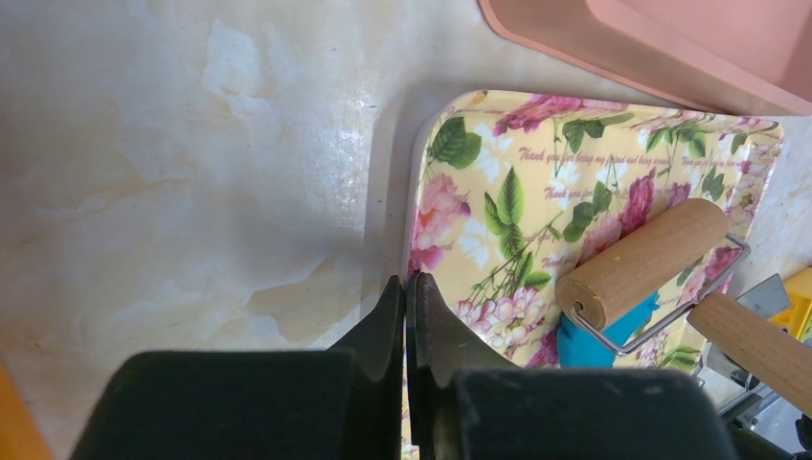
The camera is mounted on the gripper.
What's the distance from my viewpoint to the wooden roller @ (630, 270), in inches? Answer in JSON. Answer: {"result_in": 8.0}
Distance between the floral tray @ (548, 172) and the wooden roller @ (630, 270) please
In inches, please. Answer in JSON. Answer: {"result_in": 2.7}
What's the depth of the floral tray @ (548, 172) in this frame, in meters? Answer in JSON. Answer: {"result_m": 0.182}
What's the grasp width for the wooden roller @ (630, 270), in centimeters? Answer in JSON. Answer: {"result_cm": 3.0}
